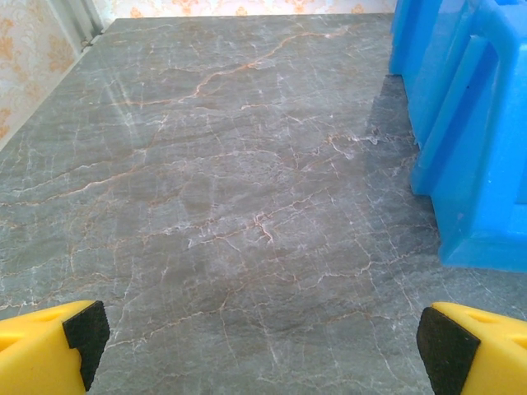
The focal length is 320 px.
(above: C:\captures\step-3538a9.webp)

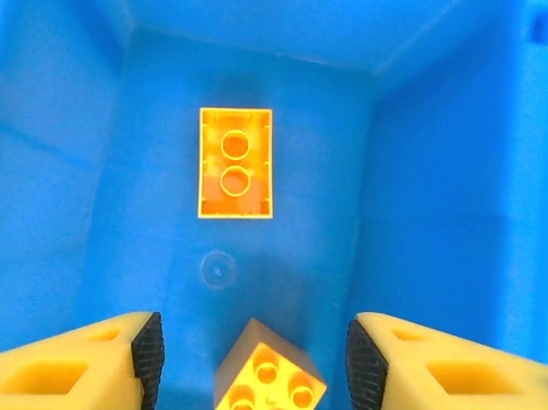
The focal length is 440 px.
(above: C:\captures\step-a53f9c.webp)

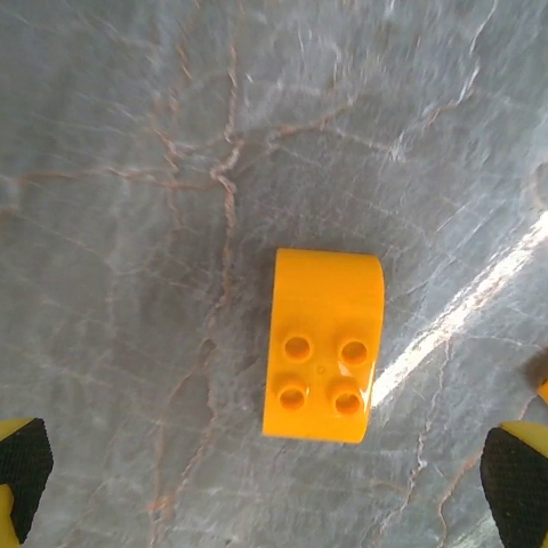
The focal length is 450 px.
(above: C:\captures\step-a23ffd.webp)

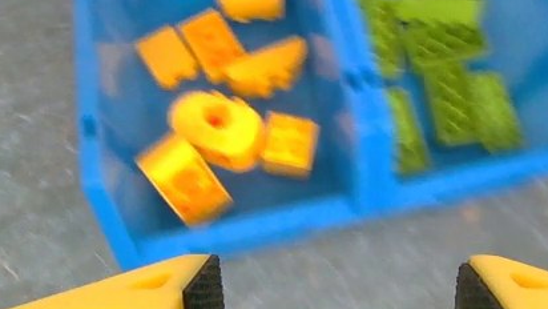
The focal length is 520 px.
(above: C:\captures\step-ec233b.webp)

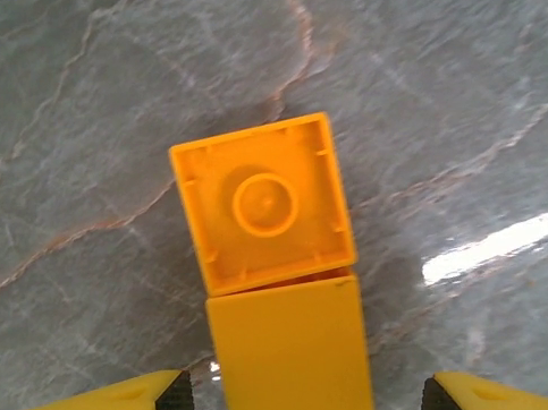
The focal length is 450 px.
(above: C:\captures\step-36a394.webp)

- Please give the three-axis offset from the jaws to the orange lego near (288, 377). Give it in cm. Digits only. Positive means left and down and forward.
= [0.4, -0.3, 0.2]
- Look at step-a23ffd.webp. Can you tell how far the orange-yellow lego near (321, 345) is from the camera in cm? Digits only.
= 13.0
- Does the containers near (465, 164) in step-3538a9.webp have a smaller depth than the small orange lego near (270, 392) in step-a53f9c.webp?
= Yes
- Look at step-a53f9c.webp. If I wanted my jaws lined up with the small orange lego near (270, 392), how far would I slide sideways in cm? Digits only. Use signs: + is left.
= -0.6
